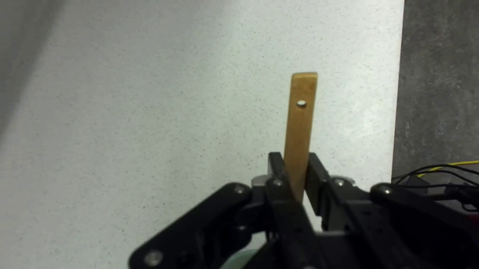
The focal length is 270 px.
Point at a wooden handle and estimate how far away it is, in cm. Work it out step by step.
Pixel: (301, 95)
Endpoints: (286, 134), (310, 137)
Size in the image = sqrt((310 - 286)^2 + (137 - 134)^2) = 24 px
Actual size ≈ 1.3 cm
Distance = focal length * actual size / size in the image = 270 * 1.3 / 24 = 14.6 cm
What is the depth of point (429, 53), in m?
1.286
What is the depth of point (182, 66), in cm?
44.0
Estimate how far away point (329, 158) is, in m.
0.365
